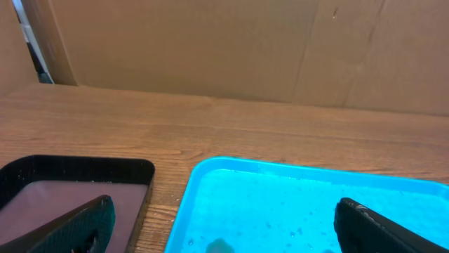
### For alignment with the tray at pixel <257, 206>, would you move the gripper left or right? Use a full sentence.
With respect to the fingers, the tray at pixel <257, 206> is located on the right.

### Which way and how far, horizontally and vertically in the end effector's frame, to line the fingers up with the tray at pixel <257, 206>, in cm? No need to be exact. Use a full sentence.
To center the tray at pixel <257, 206> on the tool axis, the gripper moves 4cm right and 16cm down.

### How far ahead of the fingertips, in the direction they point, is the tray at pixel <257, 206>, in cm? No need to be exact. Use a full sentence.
Counting only the direction the gripper points, the tray at pixel <257, 206> is ahead of the jaw tips by 16cm.

